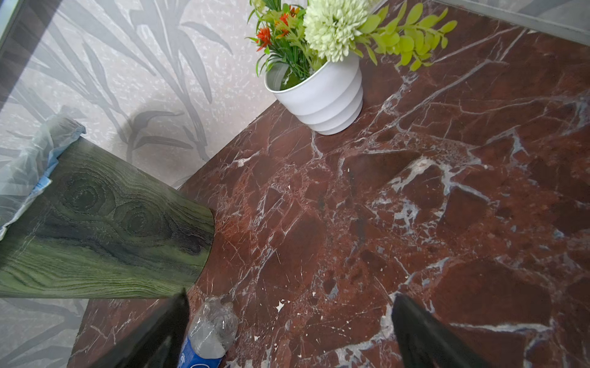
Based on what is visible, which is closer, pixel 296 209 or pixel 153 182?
pixel 296 209

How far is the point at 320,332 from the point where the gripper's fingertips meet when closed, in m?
0.174

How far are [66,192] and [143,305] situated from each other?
1.064 feet

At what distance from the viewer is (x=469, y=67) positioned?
25.7cm

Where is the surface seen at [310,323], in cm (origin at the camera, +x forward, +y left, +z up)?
(24.0, -2.7, -14.9)

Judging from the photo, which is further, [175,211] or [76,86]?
[76,86]

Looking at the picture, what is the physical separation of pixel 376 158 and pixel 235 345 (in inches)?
12.05

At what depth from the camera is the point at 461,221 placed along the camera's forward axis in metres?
0.199

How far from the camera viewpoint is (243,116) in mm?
530

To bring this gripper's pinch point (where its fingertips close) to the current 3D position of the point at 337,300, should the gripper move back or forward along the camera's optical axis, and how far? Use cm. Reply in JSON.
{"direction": "forward", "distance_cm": 13.9}

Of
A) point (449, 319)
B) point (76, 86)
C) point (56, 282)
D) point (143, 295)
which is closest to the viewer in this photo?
point (449, 319)

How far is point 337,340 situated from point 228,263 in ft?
0.691

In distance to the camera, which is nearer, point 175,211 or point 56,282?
point 56,282

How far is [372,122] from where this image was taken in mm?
306

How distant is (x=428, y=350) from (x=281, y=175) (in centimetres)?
31.6

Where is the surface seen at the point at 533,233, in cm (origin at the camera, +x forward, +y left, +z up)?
(17.0, -20.1, -3.7)

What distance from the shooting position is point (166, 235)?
0.335 meters

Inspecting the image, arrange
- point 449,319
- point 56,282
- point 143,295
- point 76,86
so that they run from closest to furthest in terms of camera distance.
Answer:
1. point 449,319
2. point 56,282
3. point 143,295
4. point 76,86

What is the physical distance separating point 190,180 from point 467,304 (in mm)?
596

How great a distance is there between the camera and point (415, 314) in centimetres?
7.7

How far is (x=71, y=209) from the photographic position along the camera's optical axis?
247 millimetres

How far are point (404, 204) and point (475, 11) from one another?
11.05 inches

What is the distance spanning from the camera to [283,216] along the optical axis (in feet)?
1.084

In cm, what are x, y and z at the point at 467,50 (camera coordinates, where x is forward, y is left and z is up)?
(26.9, -23.3, 16.4)

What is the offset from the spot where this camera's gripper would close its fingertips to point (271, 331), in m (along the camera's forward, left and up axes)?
(0.169, 0.019, -0.123)

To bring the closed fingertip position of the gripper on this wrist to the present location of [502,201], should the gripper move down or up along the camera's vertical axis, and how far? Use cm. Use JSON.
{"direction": "up", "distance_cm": 3.7}

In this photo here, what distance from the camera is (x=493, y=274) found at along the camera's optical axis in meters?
0.173
